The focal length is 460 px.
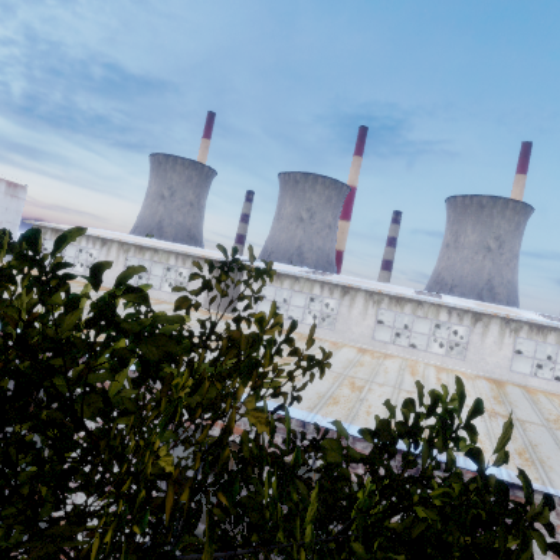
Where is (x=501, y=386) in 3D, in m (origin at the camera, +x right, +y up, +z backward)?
(5.44, -2.62, -11.26)

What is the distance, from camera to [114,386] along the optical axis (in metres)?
2.62

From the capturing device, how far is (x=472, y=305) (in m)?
28.4

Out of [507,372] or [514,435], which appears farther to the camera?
[507,372]

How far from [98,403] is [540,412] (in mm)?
9974

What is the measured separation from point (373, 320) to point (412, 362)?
55.6 ft

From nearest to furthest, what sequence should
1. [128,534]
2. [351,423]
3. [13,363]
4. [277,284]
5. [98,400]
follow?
1. [13,363]
2. [98,400]
3. [128,534]
4. [351,423]
5. [277,284]

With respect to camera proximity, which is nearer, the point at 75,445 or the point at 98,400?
the point at 98,400

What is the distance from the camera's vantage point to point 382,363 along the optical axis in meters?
11.5

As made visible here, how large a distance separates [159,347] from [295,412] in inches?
221

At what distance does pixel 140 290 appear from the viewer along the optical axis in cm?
210

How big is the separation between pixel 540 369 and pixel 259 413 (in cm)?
4580

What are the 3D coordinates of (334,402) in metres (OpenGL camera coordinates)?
(0.97, -2.17, -8.13)

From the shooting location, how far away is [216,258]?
105 ft

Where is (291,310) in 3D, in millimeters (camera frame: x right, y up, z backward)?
(1119, -2965, -44388)

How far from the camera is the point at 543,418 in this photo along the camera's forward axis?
927cm

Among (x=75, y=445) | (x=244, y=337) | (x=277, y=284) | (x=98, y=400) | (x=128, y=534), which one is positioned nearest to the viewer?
(x=244, y=337)

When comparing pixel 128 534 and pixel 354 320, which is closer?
pixel 128 534

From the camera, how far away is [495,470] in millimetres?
6478

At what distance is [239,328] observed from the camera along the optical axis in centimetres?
445

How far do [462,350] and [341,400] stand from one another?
123ft

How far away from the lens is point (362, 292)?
29.4 metres

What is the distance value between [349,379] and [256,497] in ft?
24.2
